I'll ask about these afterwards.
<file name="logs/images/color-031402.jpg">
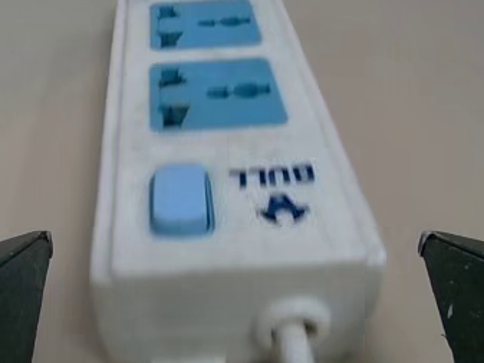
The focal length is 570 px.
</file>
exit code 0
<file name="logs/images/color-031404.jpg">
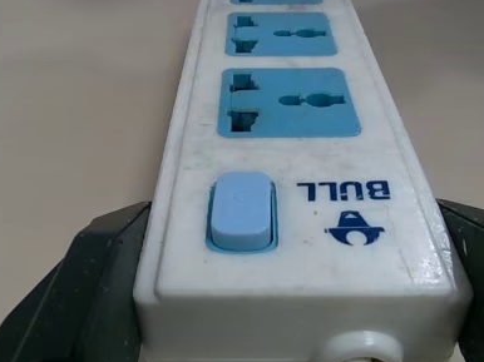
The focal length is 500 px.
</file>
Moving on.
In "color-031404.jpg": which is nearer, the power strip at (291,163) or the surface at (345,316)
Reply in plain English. The surface at (345,316) is the nearer one.
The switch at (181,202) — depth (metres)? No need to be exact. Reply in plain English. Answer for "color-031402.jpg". The switch at (181,202) sits about 0.11 metres away.
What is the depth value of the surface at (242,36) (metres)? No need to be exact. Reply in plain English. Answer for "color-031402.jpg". Around 0.17 metres.
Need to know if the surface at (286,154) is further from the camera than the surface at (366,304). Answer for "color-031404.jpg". Yes
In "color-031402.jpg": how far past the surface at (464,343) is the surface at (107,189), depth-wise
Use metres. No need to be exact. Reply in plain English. Around 0.03 metres, I think.
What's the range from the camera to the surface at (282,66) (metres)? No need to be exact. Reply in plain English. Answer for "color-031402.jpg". The surface at (282,66) sits about 0.16 metres away.
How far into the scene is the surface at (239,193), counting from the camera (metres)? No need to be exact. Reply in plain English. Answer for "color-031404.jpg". Depth: 0.09 metres.
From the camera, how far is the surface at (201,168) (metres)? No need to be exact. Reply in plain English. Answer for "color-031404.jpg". Roughly 0.10 metres from the viewpoint.
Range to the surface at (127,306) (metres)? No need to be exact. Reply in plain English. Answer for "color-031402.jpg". That's 0.11 metres.
